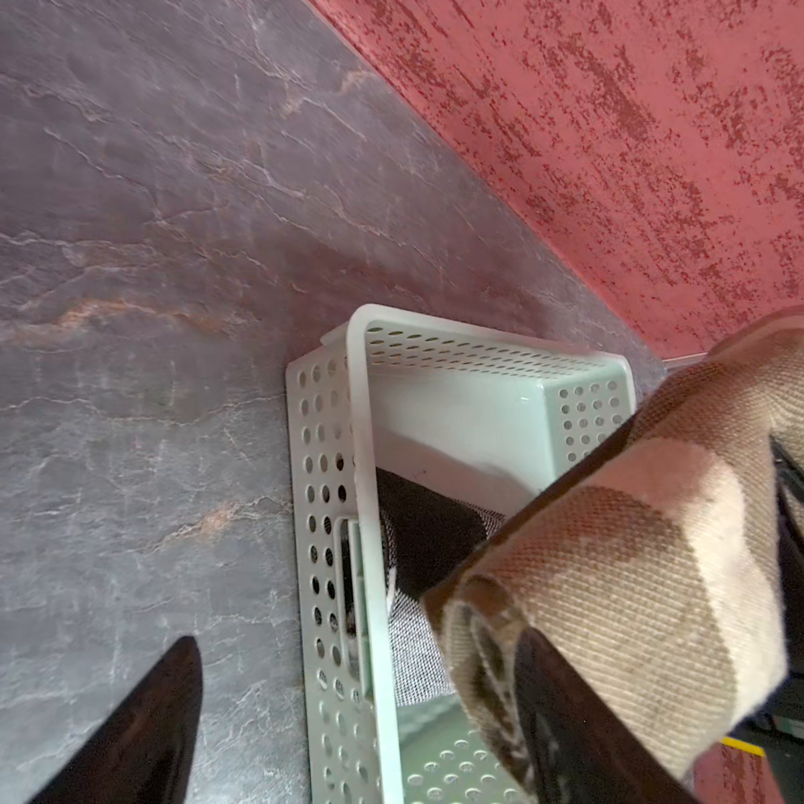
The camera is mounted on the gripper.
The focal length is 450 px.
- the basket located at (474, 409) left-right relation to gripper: Right
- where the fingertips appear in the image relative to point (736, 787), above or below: Above
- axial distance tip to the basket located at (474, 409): 285 millimeters
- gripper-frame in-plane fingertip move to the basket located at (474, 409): Right 99 millimeters, then down 98 millimeters
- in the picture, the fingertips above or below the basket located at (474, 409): Below
